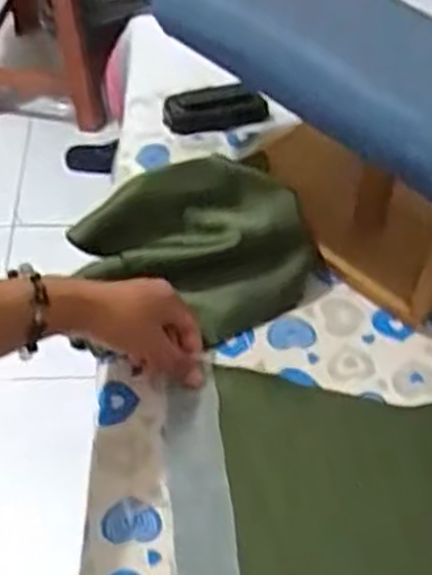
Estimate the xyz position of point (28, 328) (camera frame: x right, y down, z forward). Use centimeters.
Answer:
(-11.8, 2.6, 49.9)

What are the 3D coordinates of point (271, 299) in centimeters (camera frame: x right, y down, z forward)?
(4.8, 1.1, 67.0)

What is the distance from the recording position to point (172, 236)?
65.9 centimetres

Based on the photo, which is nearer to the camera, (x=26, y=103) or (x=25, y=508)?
(x=25, y=508)

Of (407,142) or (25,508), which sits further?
(25,508)

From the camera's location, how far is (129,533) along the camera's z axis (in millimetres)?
552

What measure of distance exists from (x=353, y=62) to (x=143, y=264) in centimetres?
23.5

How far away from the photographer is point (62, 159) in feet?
5.939

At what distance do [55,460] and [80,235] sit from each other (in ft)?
2.598

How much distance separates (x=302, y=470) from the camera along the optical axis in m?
0.691

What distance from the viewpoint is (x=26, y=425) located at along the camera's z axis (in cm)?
140.9

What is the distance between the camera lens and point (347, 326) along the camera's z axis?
2.176 feet

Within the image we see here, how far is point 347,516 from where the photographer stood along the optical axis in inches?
27.59

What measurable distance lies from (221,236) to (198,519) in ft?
0.767

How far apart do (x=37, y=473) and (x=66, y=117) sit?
0.870 m

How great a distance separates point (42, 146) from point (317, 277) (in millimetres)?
1292

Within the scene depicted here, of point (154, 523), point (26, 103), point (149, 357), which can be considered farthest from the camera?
point (26, 103)

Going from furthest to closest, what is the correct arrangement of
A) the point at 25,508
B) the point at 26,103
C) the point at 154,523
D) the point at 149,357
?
the point at 26,103 → the point at 25,508 → the point at 149,357 → the point at 154,523

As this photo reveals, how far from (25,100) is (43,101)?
44mm

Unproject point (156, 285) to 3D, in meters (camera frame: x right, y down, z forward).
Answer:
(-0.045, -0.002, 0.603)

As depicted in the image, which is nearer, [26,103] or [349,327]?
[349,327]

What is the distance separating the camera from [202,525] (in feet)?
1.801

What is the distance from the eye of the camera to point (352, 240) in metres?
0.692
